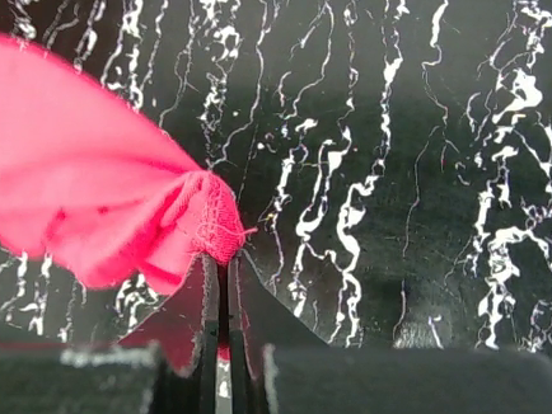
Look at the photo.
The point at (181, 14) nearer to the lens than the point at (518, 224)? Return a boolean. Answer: False
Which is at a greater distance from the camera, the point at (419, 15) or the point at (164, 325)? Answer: The point at (419, 15)
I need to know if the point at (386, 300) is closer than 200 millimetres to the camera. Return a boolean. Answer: False
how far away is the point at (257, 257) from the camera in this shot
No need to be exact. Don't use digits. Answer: Five hundred ten millimetres
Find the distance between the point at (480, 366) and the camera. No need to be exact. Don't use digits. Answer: Thirty-five millimetres
